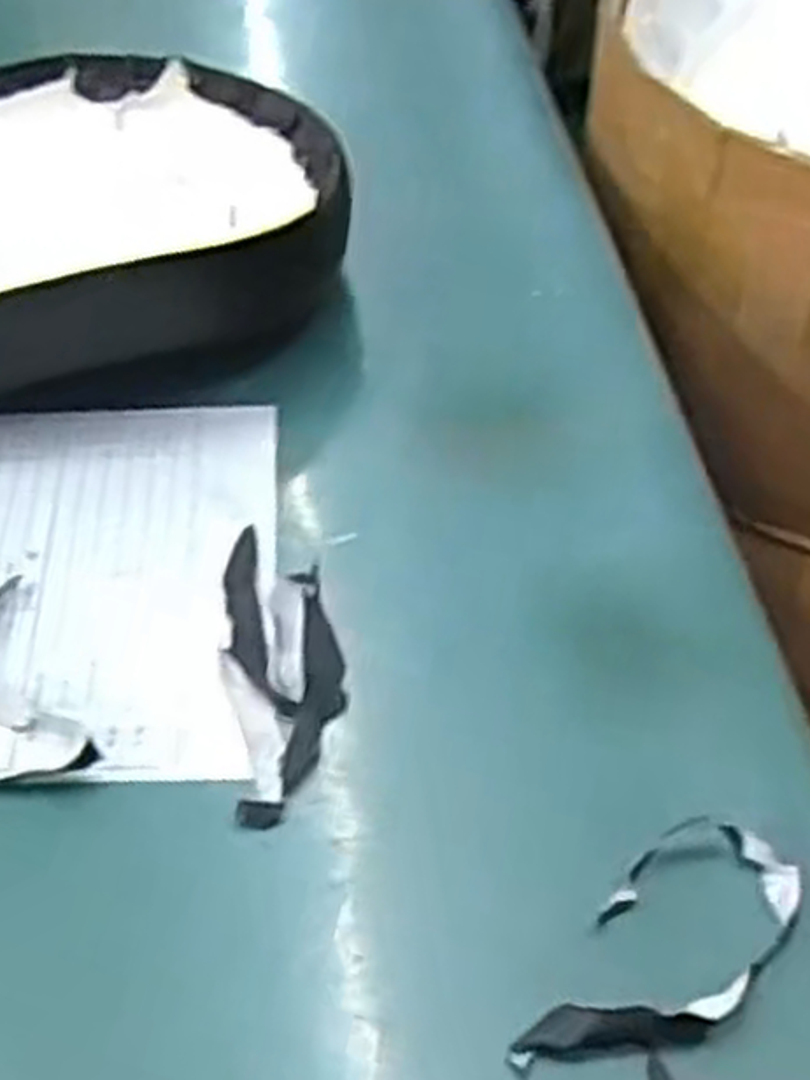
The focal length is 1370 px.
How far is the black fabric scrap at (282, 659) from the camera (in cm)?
52.8
